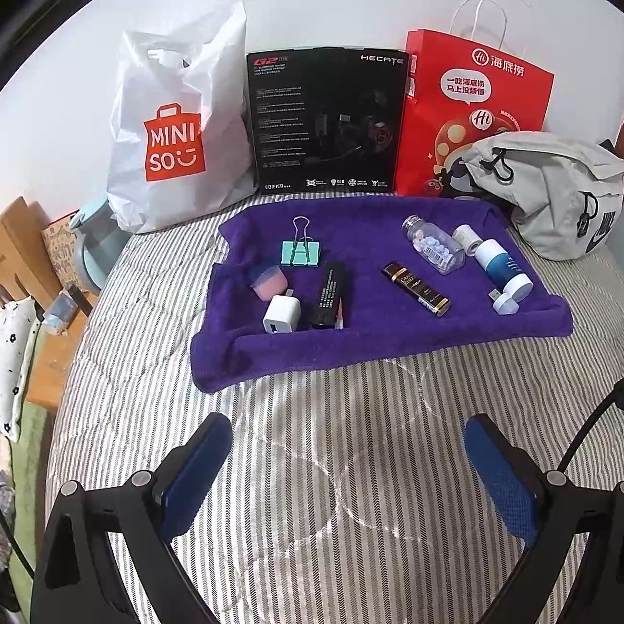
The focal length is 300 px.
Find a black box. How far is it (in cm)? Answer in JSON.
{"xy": [327, 119], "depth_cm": 32.5}
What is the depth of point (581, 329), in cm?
29.0
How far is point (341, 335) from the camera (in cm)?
23.1
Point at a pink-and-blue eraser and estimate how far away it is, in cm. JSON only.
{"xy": [268, 282], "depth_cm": 27.4}
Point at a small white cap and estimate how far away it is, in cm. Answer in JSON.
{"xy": [504, 302], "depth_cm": 27.5}
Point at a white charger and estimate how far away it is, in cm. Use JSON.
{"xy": [282, 314], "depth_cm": 24.9}
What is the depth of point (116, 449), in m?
0.195
